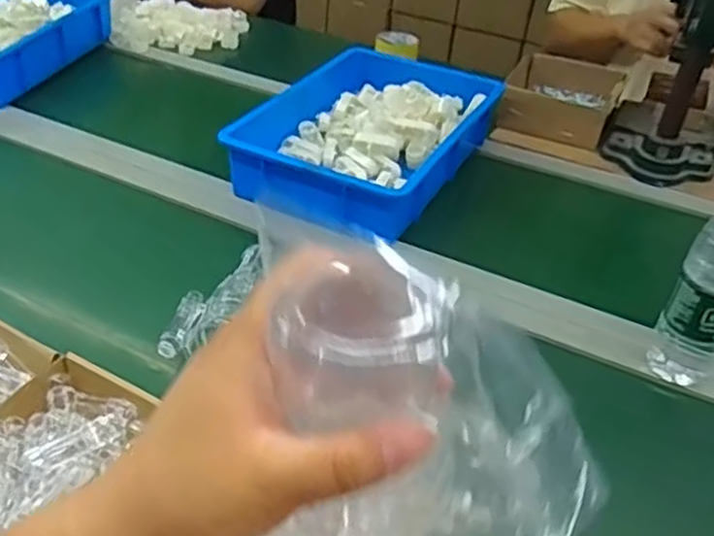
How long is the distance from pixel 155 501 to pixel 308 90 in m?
0.965

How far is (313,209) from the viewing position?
36.55 inches

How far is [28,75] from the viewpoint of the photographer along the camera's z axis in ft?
4.003

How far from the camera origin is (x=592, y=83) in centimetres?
132.3

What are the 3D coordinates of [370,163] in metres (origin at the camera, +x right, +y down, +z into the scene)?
(0.018, -0.150, 1.054)

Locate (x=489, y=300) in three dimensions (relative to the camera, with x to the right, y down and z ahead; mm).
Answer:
(157, 39, 882)

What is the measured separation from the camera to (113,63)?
142.7cm

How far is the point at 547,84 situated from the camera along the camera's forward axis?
4.474ft

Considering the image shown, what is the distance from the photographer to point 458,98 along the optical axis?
1.179 meters

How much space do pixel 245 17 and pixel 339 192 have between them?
33.46 inches

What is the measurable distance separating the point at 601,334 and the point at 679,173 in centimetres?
41.5

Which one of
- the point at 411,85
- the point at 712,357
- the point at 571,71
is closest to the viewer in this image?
the point at 712,357

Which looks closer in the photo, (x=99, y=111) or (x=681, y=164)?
(x=681, y=164)

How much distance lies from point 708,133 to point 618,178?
162mm

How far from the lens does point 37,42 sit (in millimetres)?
1199

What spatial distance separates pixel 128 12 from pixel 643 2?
1.019m

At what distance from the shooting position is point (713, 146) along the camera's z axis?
117.0 cm

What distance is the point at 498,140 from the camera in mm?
1252

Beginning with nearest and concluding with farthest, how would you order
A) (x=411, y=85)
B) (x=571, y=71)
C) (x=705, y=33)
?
(x=705, y=33), (x=411, y=85), (x=571, y=71)

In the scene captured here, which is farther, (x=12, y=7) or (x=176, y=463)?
(x=12, y=7)

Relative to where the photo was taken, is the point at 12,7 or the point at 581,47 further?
the point at 581,47

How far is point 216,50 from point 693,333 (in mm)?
1081

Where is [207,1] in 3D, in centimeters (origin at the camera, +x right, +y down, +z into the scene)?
(-34.2, -60.8, 165.0)
